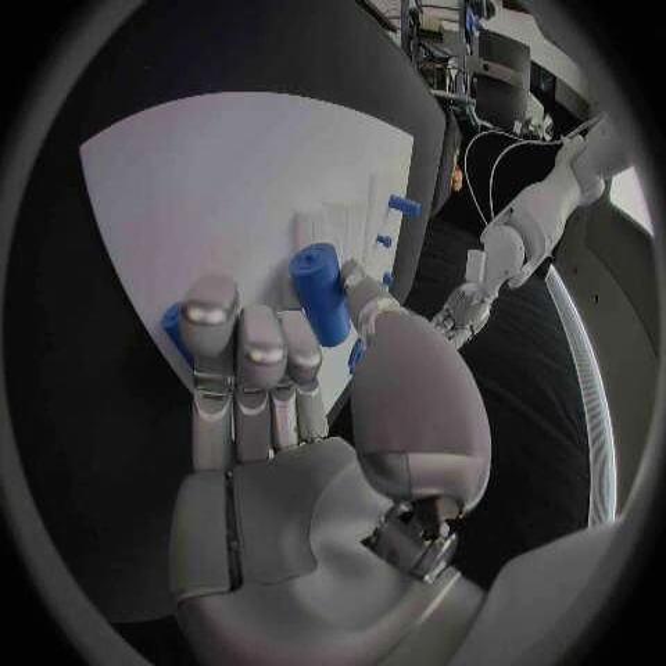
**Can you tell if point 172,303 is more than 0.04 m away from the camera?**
yes

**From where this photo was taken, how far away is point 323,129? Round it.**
0.11 m

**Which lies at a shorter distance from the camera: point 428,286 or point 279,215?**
point 279,215

